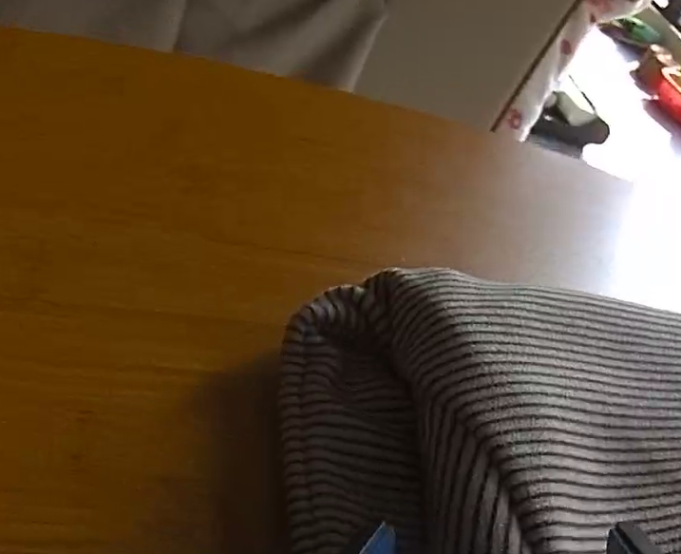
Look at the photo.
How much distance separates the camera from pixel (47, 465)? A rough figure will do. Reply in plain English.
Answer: I'd estimate 177 millimeters.
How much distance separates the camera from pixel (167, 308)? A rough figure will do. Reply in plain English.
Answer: I'd estimate 232 millimeters.
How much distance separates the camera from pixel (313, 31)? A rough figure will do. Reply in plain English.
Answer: I'd estimate 770 millimeters.
